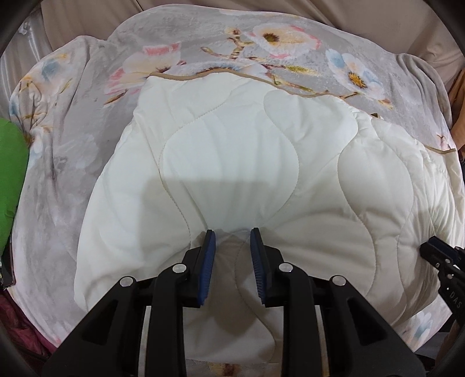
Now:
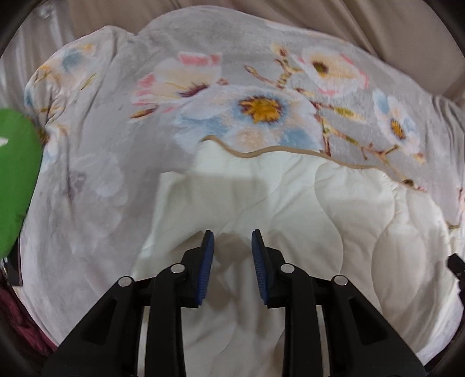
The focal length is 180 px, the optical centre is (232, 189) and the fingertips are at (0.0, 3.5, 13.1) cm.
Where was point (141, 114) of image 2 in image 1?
[113, 99]
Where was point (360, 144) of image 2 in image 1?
[314, 91]
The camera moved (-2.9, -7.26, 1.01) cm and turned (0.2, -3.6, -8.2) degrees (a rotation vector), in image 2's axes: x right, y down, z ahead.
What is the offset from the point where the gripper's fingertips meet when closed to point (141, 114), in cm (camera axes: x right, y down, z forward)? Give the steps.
Match in image 1: (113, 99)
Lens distortion: too large to triangulate
Estimated depth: about 25.9 cm
Right of the camera: about -15.5 cm
Down from the camera: about -12.8 cm
From the fingertips = (right, down, depth) - fingertips = (-15.5, -12.8, 25.9) - (0.0, 3.5, 13.1) = (-15.5, -16.3, 12.8) cm
Between the fingers? no
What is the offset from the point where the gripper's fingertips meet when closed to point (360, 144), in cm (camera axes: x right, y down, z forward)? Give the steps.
Match in image 1: (314, 91)
Lens distortion: too large to triangulate
Estimated depth: about 23.5 cm
Right of the camera: about 21.1 cm
Down from the camera: about -7.4 cm
From the fingertips = (right, down, depth) - fingertips = (21.1, -7.4, 23.5) - (0.0, 3.5, 13.1) = (21.1, -10.9, 10.4) cm
Between the fingers? no
